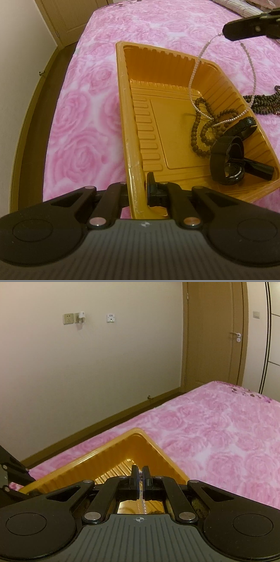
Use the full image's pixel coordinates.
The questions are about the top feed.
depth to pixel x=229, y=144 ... 16.5 centimetres
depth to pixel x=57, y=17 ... 143.7 centimetres
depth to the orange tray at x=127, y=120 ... 14.0 centimetres
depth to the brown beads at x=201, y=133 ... 23.7 centimetres
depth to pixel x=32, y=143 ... 113.7 centimetres
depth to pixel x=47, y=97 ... 138.0 centimetres
